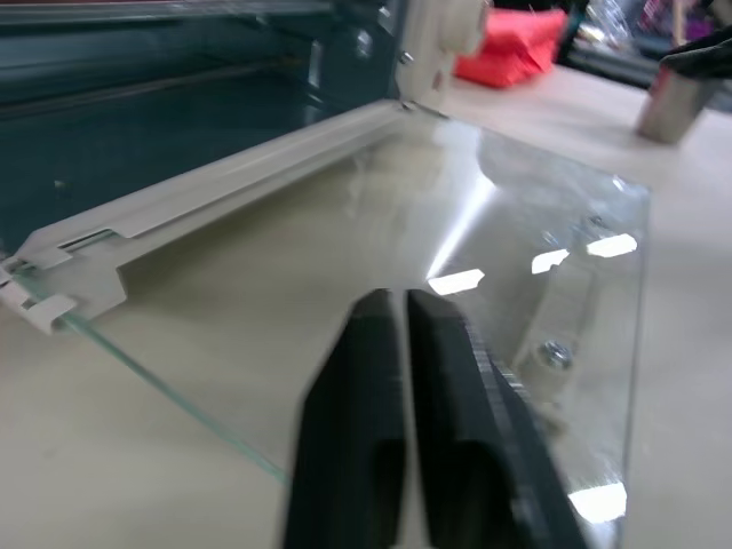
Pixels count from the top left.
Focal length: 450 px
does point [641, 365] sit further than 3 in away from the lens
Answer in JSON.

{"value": true}

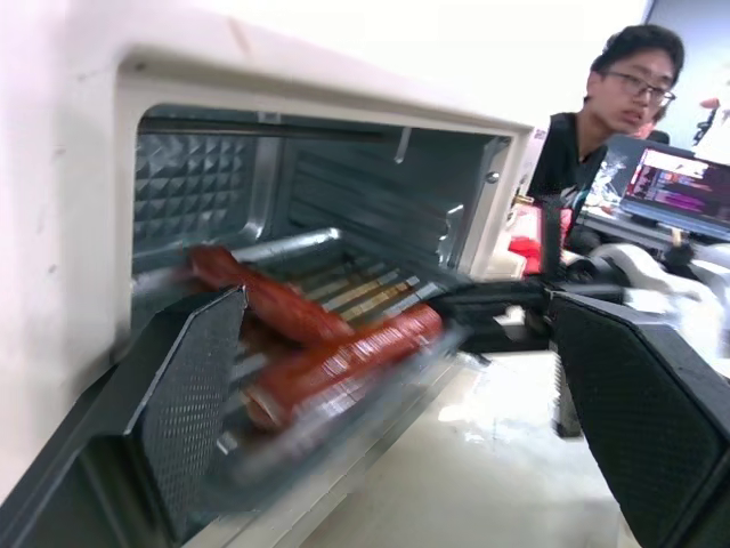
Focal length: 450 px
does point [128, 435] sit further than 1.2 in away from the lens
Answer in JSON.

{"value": true}

